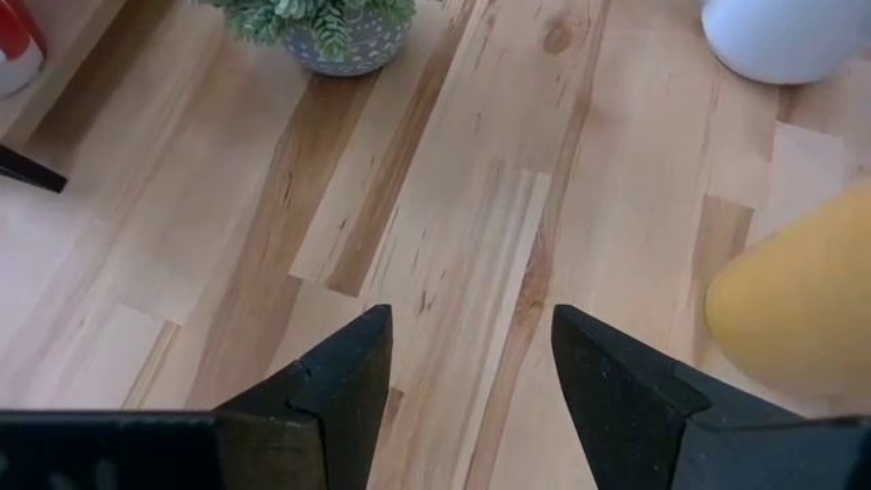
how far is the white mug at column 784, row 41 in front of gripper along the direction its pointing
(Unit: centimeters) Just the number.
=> 20.0
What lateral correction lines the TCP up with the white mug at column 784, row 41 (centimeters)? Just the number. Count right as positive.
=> +20.2
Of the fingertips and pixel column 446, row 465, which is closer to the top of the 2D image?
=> the fingertips
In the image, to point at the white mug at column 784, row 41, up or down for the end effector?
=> up
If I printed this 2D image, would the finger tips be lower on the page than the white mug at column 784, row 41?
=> yes
